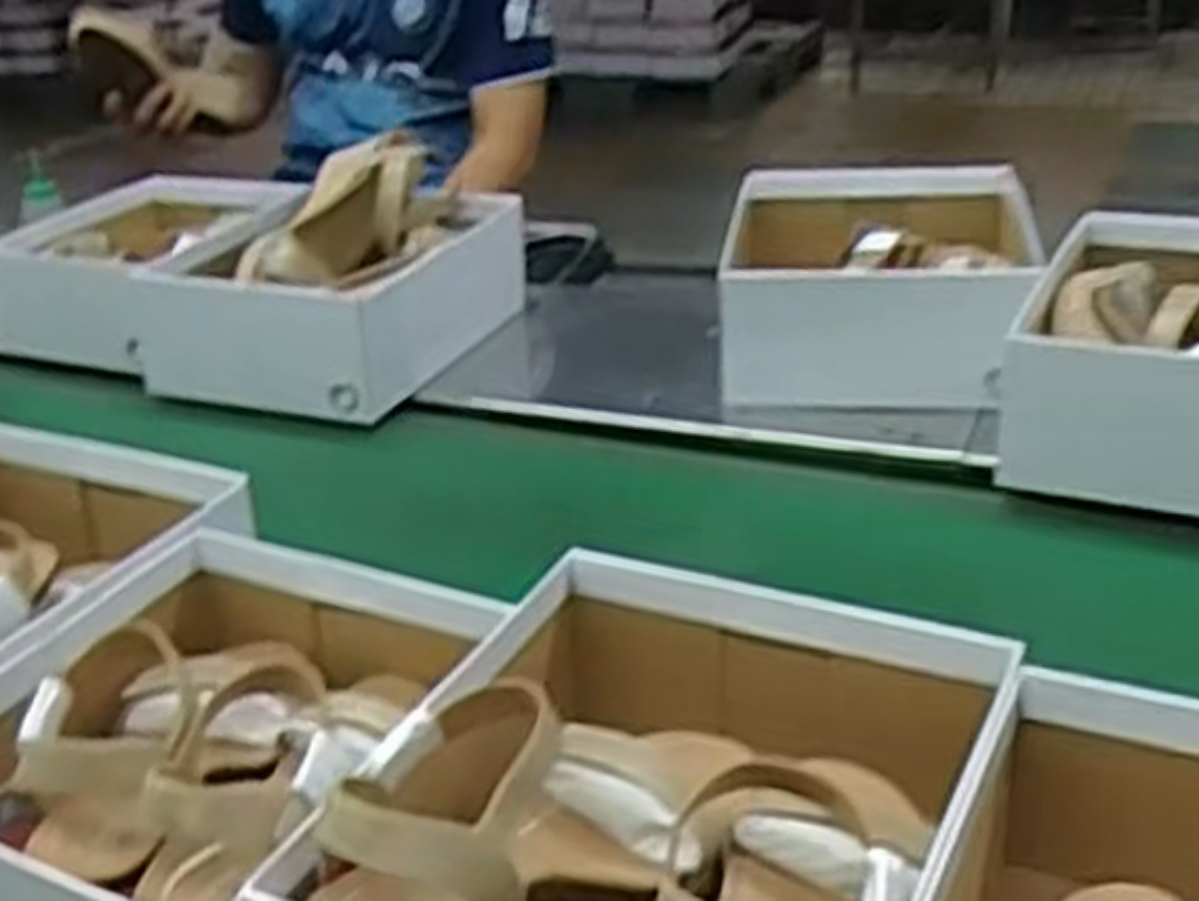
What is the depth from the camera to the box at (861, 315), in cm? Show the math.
Opposite edges: (716, 269), (1043, 269)
True span across the view ≈ 27.5 cm
Span in the image = 1043 - 716 = 327 px
Focal length ≈ 1510 px
Depth = focal length * true span / span in the image = 1510 * 27.5 / 327 = 127.0 cm
